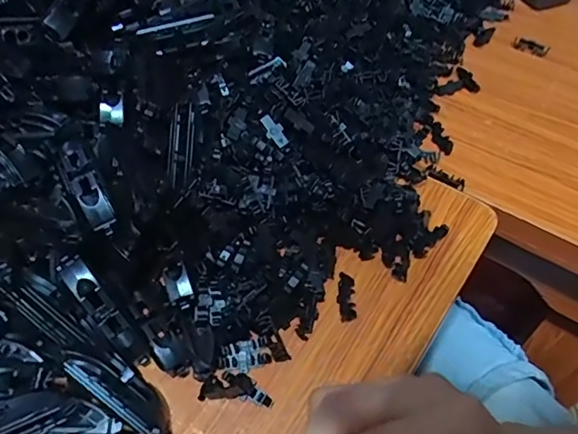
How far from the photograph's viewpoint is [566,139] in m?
0.484

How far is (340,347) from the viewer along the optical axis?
0.352m

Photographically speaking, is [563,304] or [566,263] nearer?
[566,263]

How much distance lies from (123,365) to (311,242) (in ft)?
0.496

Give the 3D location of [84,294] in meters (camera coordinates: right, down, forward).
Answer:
(-0.122, 0.046, 0.316)

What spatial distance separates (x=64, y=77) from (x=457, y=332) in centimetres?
42.7

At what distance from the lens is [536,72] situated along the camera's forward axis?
53.7 cm

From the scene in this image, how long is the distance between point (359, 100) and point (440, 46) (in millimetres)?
168

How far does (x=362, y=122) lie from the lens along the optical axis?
0.412m

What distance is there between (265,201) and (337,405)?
0.187 metres

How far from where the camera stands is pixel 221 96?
0.405m

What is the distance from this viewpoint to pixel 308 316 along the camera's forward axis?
35.8 centimetres

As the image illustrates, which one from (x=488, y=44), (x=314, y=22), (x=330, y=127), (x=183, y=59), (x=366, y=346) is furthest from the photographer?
(x=488, y=44)

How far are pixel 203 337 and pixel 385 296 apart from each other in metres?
0.131

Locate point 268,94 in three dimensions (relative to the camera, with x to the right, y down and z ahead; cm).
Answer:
(-1.6, -9.6, 41.4)

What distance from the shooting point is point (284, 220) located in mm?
383

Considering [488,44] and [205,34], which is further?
[488,44]

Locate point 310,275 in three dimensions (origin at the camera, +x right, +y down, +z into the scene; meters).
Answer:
(0.015, 0.041, 0.377)

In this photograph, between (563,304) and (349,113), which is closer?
(349,113)

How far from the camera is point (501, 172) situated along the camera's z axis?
0.456 m

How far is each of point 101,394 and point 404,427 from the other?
18.0cm

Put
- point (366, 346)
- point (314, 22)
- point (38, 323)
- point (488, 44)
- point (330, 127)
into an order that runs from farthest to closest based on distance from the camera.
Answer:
1. point (488, 44)
2. point (314, 22)
3. point (330, 127)
4. point (366, 346)
5. point (38, 323)

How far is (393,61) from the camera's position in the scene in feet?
1.659
